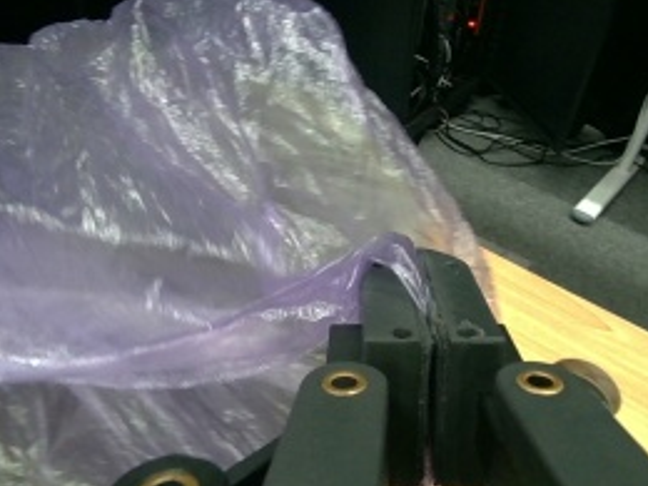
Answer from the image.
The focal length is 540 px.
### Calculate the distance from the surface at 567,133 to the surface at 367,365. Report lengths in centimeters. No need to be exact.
171 cm

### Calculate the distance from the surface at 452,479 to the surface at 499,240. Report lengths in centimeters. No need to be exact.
148 cm

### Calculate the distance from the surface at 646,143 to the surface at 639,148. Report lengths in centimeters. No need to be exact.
19 cm

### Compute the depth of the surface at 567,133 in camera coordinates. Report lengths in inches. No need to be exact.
63 in

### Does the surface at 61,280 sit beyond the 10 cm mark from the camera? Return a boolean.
true

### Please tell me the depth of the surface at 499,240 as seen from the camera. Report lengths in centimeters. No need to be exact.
148 cm

